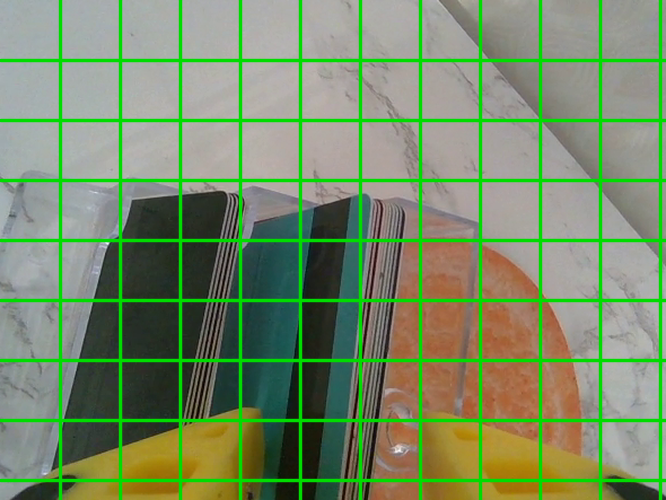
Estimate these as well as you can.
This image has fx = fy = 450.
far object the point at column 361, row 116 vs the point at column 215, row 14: point at column 361, row 116
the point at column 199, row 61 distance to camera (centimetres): 17.5
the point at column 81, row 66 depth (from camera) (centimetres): 15.5
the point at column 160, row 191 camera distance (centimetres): 16.4
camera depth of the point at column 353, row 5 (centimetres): 21.4
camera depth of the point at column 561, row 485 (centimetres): 6.3
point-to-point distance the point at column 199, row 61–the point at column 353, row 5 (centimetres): 8.5
